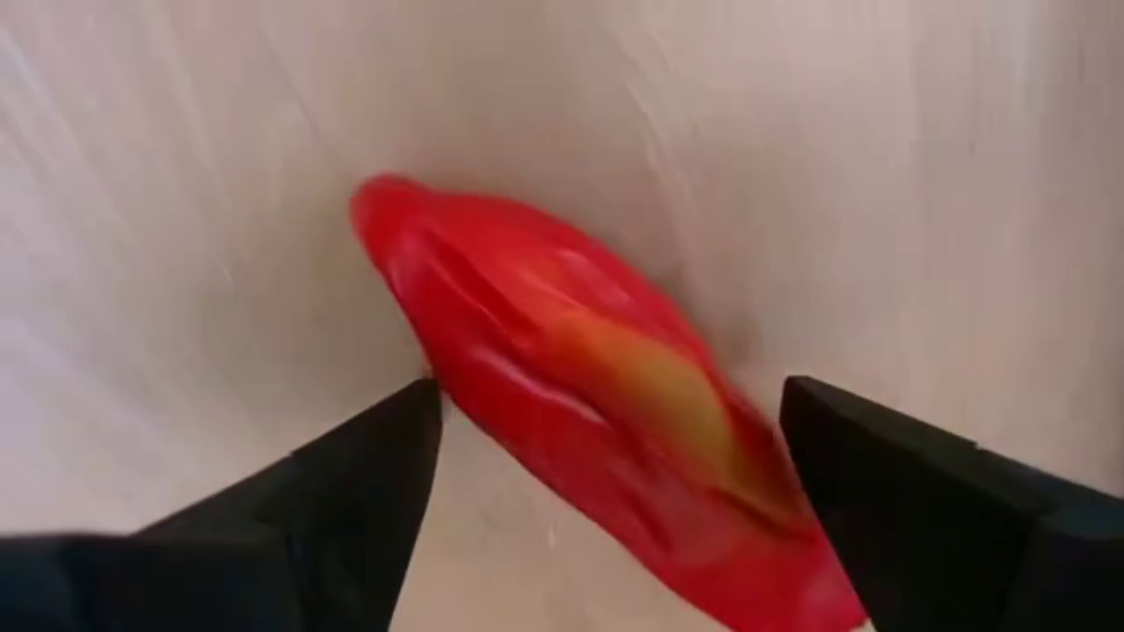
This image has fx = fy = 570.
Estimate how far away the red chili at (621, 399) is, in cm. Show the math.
Physical size ≈ 3.7 cm
Edges: (548, 485), (689, 321)
Size in pixels = √((689 - 548)² + (485 - 321)²) = 216 px
Distance = focal length · physical size / size in pixels = 570 · 3.7 / 216 = 9.8 cm
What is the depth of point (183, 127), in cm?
7.9
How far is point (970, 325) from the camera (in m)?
0.119
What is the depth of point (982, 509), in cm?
6.4
